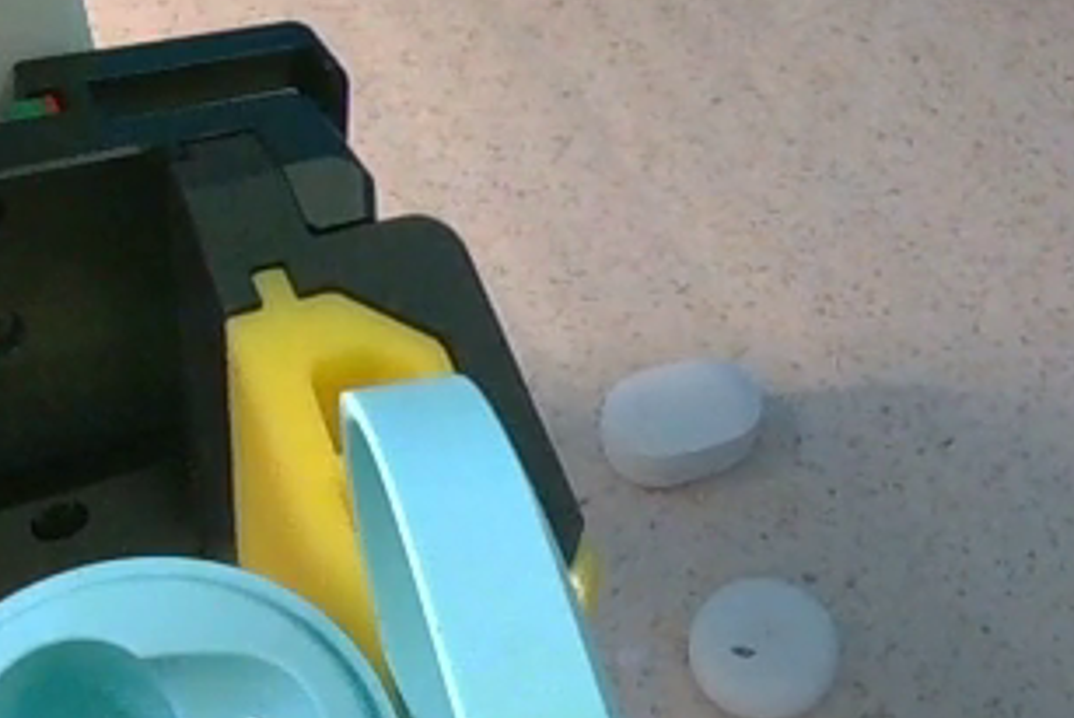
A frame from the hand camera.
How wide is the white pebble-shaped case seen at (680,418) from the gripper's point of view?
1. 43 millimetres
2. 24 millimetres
1
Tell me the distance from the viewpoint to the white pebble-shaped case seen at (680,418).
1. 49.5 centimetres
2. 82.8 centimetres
1
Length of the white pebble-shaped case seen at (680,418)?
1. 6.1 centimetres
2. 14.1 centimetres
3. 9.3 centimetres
1
